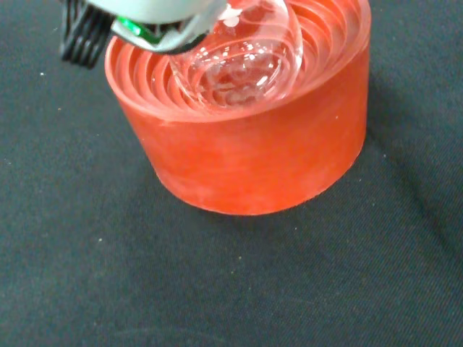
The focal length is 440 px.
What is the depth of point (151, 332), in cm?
14.3
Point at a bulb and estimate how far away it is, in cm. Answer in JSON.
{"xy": [242, 61], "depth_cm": 15.9}
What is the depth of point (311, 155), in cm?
14.9
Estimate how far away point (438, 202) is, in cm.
15.4
